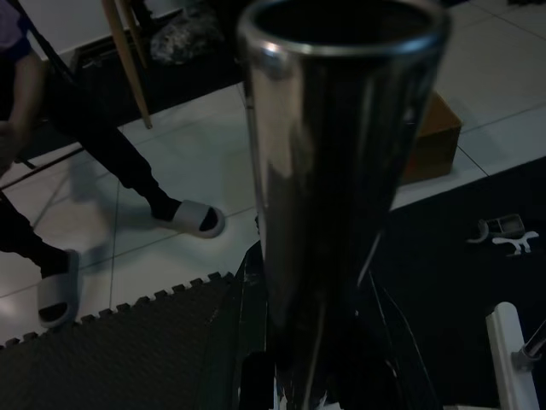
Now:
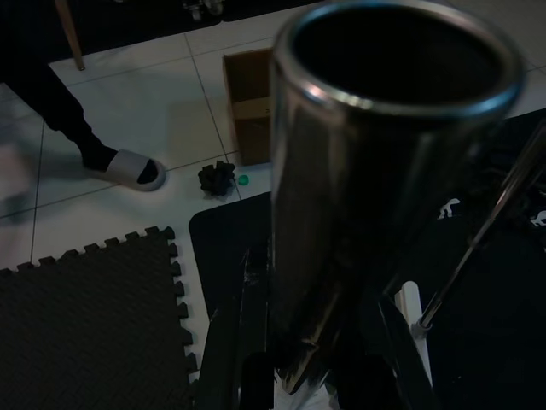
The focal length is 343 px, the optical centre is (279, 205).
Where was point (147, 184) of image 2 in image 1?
[208, 231]
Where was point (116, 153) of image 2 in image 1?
[180, 204]
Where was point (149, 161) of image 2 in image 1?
[210, 209]
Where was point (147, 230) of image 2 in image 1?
[210, 276]
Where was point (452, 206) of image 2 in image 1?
[526, 239]
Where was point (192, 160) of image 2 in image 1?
[248, 205]
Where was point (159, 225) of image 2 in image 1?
[220, 270]
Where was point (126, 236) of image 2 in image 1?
[191, 282]
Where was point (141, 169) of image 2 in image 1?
[202, 217]
